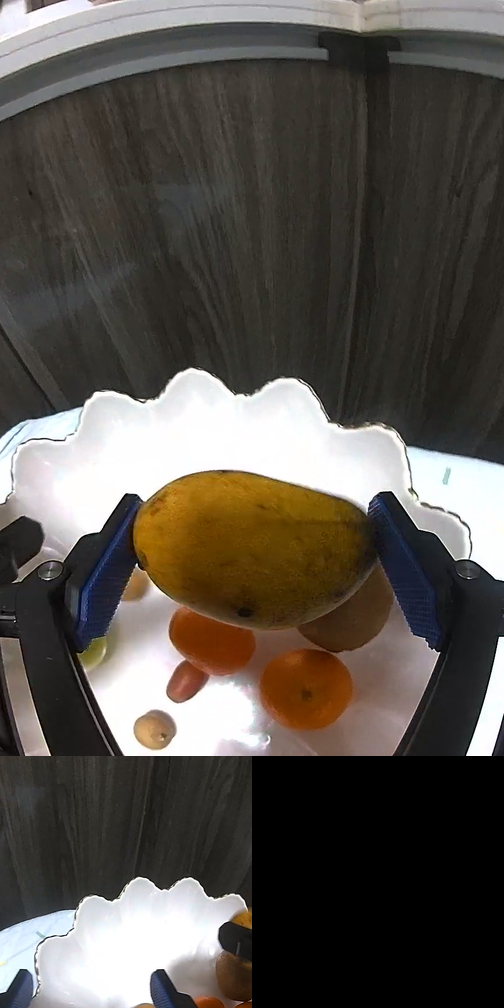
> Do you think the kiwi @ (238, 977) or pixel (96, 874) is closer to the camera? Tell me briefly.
Looks like the kiwi @ (238, 977).
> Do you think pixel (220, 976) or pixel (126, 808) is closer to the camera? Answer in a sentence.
Pixel (220, 976) is closest.
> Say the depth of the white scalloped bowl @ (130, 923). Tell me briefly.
About 227 millimetres.
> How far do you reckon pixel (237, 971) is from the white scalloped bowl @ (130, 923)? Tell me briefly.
124 millimetres
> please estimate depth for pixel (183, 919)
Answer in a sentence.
Pixel (183, 919) sits about 247 millimetres away.
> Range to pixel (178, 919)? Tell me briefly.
Looks like 246 millimetres.
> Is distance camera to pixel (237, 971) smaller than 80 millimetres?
No.
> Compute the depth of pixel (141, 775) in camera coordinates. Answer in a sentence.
It's 442 millimetres away.
